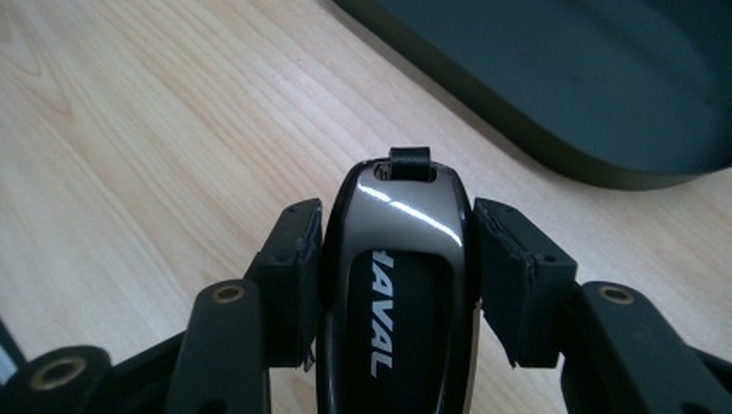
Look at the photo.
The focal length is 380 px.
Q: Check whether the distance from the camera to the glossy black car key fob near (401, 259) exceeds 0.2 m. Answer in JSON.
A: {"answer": false}
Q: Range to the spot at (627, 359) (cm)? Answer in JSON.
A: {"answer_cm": 5.0}
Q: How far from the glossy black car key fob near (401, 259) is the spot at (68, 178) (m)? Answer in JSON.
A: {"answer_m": 0.236}
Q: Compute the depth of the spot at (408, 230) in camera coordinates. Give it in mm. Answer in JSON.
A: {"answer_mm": 81}
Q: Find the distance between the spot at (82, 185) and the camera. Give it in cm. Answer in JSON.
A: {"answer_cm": 22.1}
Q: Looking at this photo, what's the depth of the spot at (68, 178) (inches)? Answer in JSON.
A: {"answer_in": 8.8}
